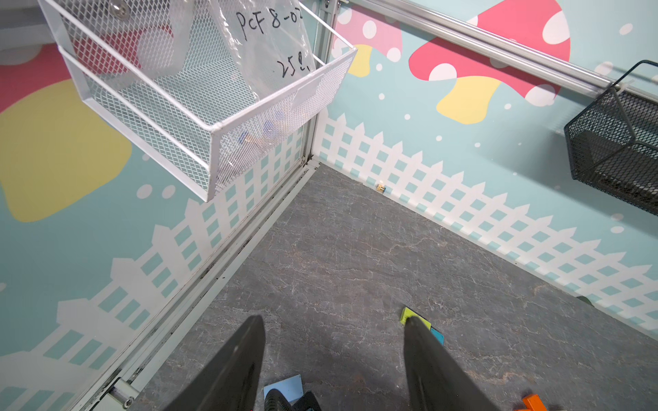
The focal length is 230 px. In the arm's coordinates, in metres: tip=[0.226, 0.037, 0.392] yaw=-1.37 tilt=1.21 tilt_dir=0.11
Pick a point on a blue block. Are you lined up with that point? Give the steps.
Blue block: pixel (291, 388)
Going straight down, the gripper lands at: (278, 397)
Gap right in the picture ≈ 0.018 m
Gap up in the picture ≈ 0.010 m
Picture right, in the arm's axes = (cos(yaw), sin(yaw)) = (cos(-1.37), sin(-1.37)) = (0.199, -0.980)
Picture up, in the arm's axes = (-sin(yaw), cos(yaw)) = (0.980, 0.199)
Move = gap right × picture right + gap up × picture up = 0.018 × (0.199, -0.980) + 0.010 × (0.980, 0.199) = (0.013, -0.016) m
Goal = tip + move = (0.226, 0.037) + (0.013, -0.016) = (0.239, 0.021) m
Distance to move = √(0.013² + (-0.016)²) = 0.021 m
Lined up (within 0.02 m)? 0.021 ≥ 0.02, so no
